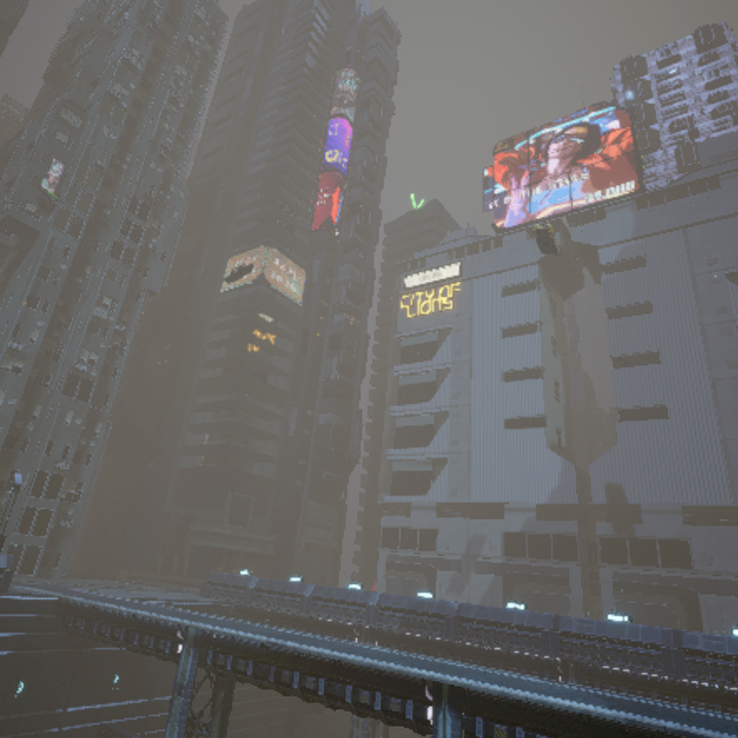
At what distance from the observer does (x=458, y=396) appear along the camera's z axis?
6939cm

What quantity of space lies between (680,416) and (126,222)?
6084 centimetres

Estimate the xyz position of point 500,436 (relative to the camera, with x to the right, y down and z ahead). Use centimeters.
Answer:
(1556, 776, 6443)

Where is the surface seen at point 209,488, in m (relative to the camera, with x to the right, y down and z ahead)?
(-19.11, 14.05, 64.91)

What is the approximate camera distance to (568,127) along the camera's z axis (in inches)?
2896

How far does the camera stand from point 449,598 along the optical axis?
61.4 meters

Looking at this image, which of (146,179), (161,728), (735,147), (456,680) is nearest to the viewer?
(456,680)

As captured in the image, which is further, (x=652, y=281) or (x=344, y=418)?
(x=344, y=418)

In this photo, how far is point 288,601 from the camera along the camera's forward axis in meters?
42.1

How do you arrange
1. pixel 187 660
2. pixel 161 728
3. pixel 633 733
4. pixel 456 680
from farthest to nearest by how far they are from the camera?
pixel 161 728 → pixel 187 660 → pixel 456 680 → pixel 633 733

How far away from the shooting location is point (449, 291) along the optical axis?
2986 inches

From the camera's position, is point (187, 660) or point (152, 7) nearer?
point (187, 660)

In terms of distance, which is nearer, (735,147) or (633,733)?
(633,733)

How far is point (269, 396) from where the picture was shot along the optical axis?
7233 cm

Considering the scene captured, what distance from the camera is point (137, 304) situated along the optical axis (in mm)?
57949

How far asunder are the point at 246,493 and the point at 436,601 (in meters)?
36.7

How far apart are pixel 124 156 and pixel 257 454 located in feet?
128

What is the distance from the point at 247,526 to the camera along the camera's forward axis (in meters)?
66.1

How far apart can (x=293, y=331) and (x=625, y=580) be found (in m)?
50.5

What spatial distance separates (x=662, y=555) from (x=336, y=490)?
130 ft

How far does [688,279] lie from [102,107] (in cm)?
6614

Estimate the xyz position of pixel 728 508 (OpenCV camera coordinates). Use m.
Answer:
(32.93, 12.52, 50.56)

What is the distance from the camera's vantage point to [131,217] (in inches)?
2227
